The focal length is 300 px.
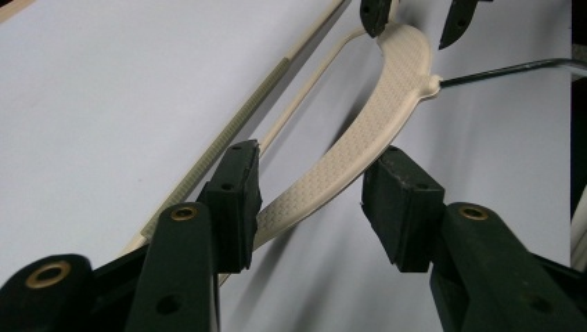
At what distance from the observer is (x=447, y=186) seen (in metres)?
0.17

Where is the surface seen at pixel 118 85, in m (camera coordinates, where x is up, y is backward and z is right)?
(0.064, -0.234, -0.138)

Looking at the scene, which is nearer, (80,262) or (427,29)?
(80,262)

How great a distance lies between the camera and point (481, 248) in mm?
62

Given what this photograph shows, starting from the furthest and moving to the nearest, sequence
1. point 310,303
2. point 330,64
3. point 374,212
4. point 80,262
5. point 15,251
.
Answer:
point 330,64
point 15,251
point 310,303
point 374,212
point 80,262

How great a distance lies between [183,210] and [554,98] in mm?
238

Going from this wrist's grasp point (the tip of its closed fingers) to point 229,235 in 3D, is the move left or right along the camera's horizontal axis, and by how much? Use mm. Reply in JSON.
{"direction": "left", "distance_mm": 27}

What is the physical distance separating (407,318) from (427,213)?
78 millimetres

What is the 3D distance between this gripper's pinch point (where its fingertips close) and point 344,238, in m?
0.05

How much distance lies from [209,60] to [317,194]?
19.1cm

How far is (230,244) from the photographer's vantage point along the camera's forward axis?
8.2 centimetres

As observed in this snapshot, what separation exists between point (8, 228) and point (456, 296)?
225mm

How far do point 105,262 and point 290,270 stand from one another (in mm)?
96

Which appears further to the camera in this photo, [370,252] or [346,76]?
[346,76]

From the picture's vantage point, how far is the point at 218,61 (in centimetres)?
24.0

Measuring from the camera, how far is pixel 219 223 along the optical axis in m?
0.08

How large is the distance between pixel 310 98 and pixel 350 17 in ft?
0.35

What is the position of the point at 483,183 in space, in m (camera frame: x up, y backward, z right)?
(-0.009, -0.165, 0.105)

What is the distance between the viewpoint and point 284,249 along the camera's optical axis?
152 mm

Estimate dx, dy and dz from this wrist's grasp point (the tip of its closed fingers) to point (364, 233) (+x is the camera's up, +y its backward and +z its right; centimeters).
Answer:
(-2.7, -4.0, 2.7)

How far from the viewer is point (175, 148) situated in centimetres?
19.4

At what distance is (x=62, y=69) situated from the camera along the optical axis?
0.827ft

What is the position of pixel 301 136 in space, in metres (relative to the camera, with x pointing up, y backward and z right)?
(0.019, -0.192, 0.005)

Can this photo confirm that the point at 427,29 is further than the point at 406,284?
Yes

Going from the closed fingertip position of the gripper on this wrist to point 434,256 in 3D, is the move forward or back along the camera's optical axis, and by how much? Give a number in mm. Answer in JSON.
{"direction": "back", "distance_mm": 33}

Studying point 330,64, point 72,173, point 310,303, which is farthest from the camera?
point 330,64

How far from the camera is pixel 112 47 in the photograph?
0.26m
